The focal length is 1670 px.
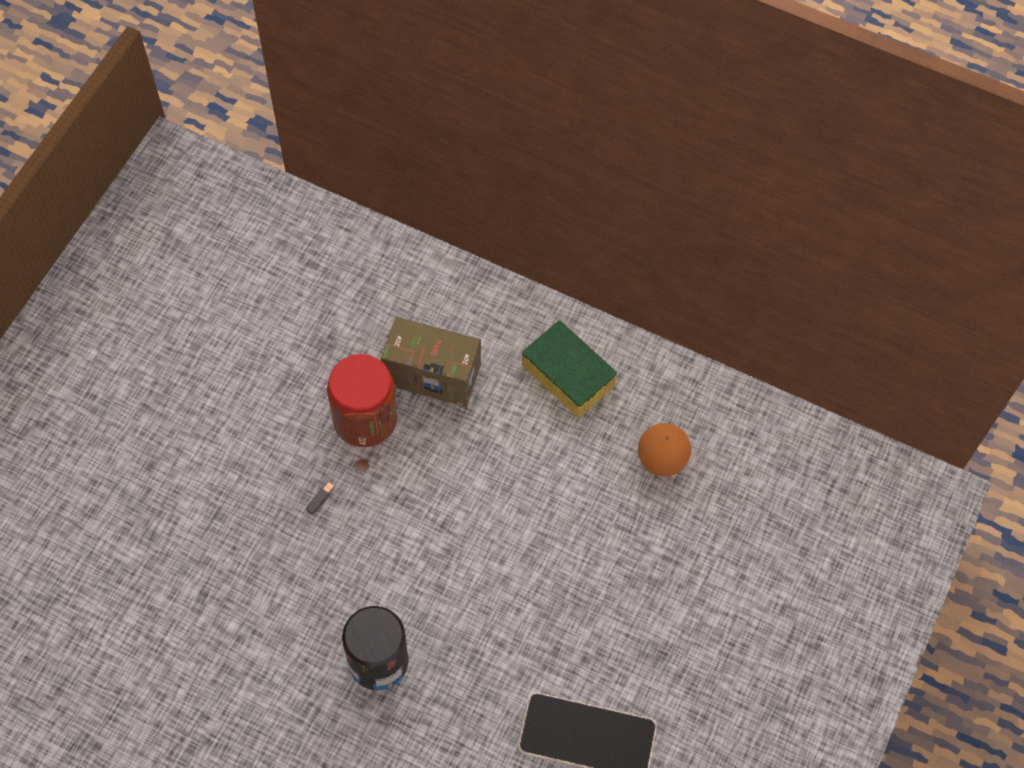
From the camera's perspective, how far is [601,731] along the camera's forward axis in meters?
2.013

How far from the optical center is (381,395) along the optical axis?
2.083 meters

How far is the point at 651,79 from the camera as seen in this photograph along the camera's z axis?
2.272 meters

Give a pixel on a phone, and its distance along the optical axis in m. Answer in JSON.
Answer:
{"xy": [585, 734], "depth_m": 2.011}

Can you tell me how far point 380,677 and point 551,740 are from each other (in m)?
0.220

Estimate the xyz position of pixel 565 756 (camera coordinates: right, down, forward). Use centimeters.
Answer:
(6.4, 44.6, 199.9)

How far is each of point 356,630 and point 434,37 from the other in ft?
3.034

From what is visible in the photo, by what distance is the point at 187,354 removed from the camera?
2233 millimetres

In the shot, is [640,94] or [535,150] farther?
[535,150]

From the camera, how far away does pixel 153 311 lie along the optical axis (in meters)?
2.260

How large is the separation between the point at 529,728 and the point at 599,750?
0.088m

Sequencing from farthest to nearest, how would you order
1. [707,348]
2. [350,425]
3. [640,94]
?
[707,348] > [640,94] > [350,425]

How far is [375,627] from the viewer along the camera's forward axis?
6.427ft

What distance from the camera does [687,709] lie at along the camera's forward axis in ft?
6.675

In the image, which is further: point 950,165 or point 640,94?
point 640,94

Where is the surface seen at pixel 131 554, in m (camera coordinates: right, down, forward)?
(-0.480, 0.215, 2.109)

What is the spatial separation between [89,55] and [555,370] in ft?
5.246

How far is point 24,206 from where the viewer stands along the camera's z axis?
2.148 meters

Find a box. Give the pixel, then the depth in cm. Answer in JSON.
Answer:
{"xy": [432, 361], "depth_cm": 214.6}
